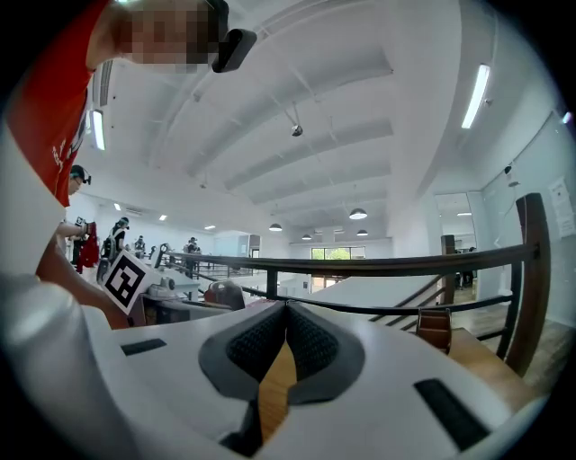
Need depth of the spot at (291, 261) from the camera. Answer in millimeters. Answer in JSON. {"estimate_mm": 736}
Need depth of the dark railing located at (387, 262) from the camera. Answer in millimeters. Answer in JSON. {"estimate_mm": 492}
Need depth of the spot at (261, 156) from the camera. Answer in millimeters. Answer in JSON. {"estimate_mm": 3630}
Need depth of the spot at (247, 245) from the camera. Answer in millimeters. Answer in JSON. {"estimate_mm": 5877}
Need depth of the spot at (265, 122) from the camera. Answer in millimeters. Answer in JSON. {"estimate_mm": 2305}
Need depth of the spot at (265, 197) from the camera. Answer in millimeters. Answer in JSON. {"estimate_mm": 5602}
